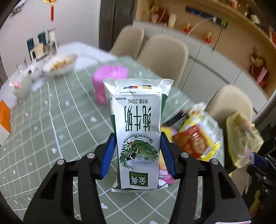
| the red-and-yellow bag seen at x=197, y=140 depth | 20.0 centimetres |
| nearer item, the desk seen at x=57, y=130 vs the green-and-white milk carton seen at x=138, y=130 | the green-and-white milk carton |
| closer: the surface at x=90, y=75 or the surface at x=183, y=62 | the surface at x=90, y=75 |
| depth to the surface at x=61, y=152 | 18.5 centimetres |
